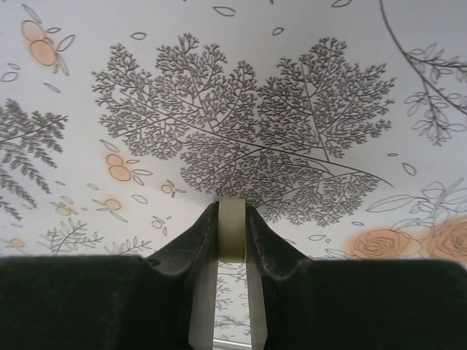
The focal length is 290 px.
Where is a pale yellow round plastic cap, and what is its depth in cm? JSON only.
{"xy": [232, 239], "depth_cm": 13.2}
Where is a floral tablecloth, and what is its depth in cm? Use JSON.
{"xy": [241, 95], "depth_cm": 11.4}
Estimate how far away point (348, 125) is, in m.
0.116
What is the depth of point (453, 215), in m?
0.136
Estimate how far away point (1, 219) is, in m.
0.177
